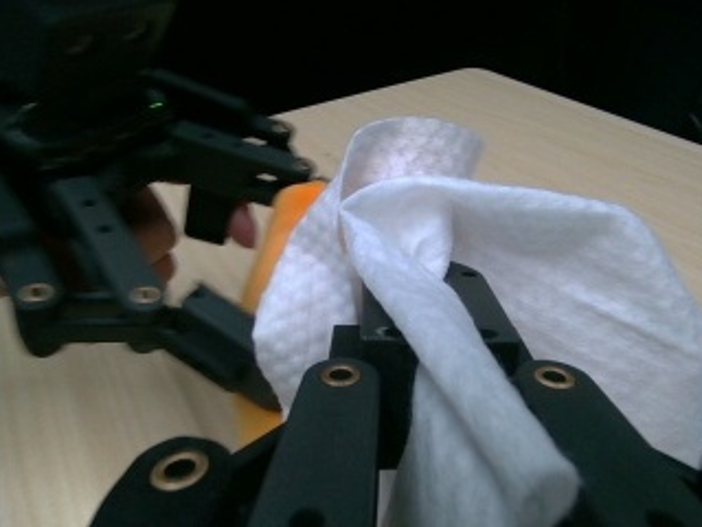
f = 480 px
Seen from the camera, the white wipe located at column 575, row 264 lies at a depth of 107 mm.
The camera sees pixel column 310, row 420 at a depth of 62 mm.
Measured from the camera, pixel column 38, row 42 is 129 mm away.
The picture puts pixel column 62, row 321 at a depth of 116 mm.
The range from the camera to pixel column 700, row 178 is 404 mm.
